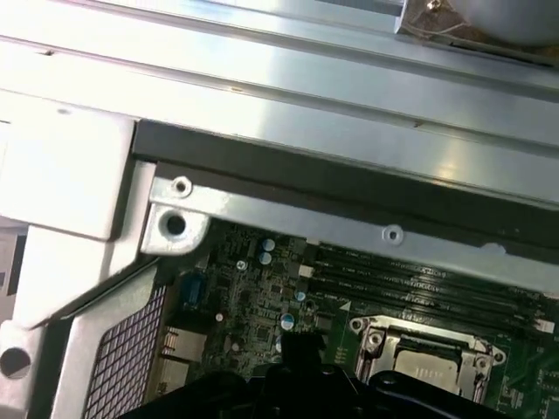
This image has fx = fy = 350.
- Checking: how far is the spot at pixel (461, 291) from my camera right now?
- 22 cm, roughly.
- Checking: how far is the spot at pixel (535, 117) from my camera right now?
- 25 cm, roughly.
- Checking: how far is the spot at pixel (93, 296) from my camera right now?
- 9 cm, roughly.
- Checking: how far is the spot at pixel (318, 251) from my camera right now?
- 22 cm, roughly.
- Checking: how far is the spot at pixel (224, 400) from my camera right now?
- 10 cm, roughly.
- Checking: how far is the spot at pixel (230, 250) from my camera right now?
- 23 cm, roughly.
